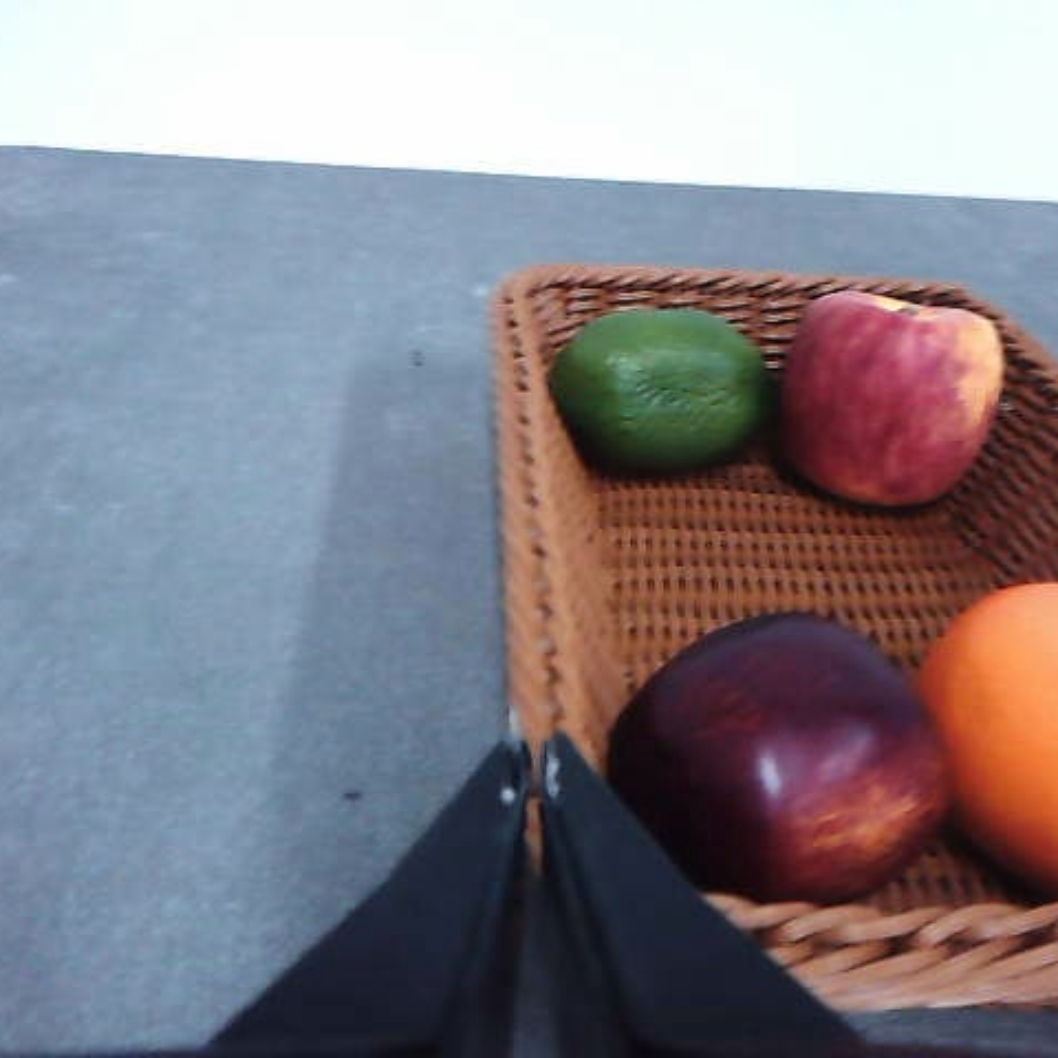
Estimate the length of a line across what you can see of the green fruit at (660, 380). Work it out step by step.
Real size ≈ 5.6 cm
Edge pixels: (657, 310), (665, 473)
Size in pixels = √((665 - 657)² + (473 - 310)²) = 163 px
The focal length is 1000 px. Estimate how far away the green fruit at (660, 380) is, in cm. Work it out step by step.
Depth = focal length · real size / size in pixels = 1000 · 5.6 / 163 = 34.4 cm
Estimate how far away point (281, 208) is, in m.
0.607
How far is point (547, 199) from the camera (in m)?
0.658
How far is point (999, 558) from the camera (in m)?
0.331
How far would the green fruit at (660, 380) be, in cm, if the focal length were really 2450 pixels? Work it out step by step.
Depth = focal length · real size / size in pixels = 2450 · 5.6 / 163 = 84.2 cm
